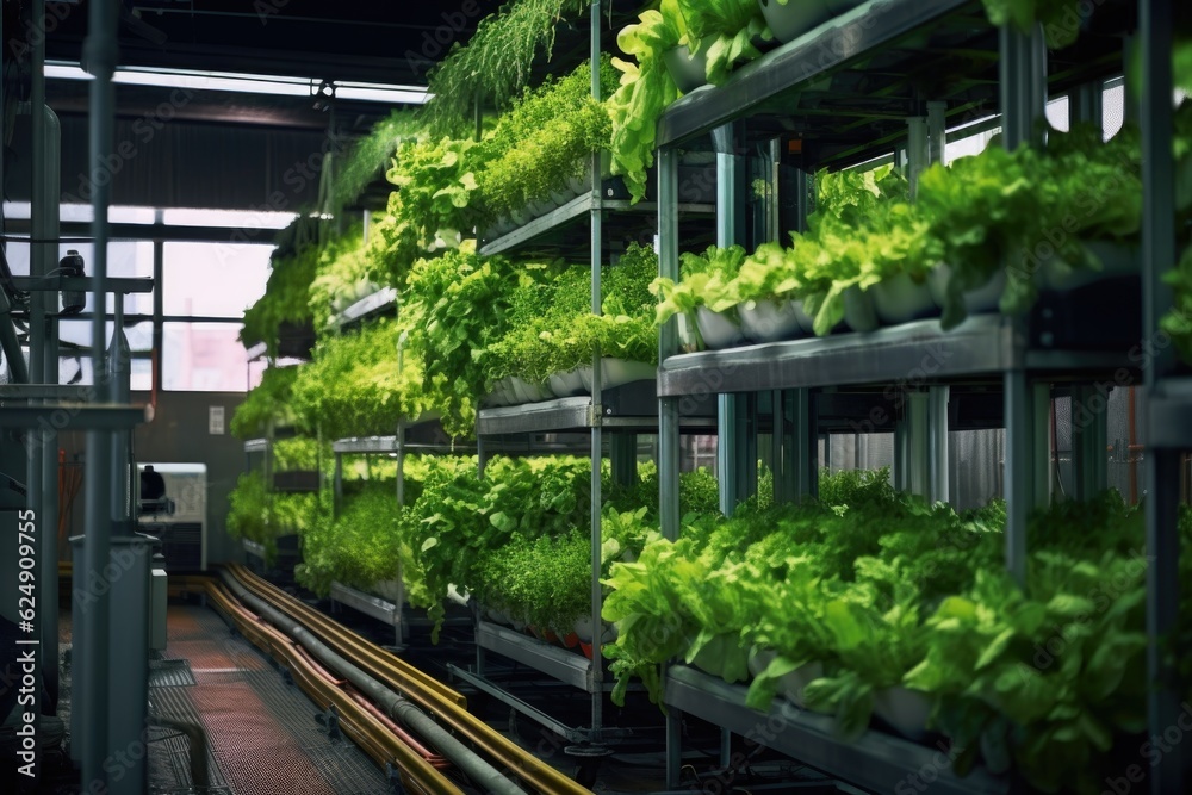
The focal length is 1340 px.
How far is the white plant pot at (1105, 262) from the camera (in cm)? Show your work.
Edge pixels: (1042, 275), (1139, 252)
Physical size ≈ 21.7 cm
Size in the image = √((1139 - 1042)² + (275 - 252)²) = 100 px
Depth = focal length · physical size / size in the image = 1340 · 21.7 / 100 = 290.8 cm
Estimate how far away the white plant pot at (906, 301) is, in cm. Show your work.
Edge pixels: (876, 308), (929, 289)
Physical size ≈ 14.0 cm
Size in the image = √((929 - 876)² + (308 - 289)²) = 56 px
Depth = focal length · physical size / size in the image = 1340 · 14.0 / 56 = 335.0 cm
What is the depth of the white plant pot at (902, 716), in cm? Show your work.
Edge pixels: (874, 711), (931, 711)
Physical size ≈ 13.6 cm
Size in the image = 931 - 874 = 57 px
Depth = focal length · physical size / size in the image = 1340 · 13.6 / 57 = 319.7 cm
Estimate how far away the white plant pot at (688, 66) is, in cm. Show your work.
Edge pixels: (685, 44), (685, 94)
Physical size ≈ 16.9 cm
Size in the image = 94 - 44 = 50 px
Depth = focal length · physical size / size in the image = 1340 · 16.9 / 50 = 452.9 cm
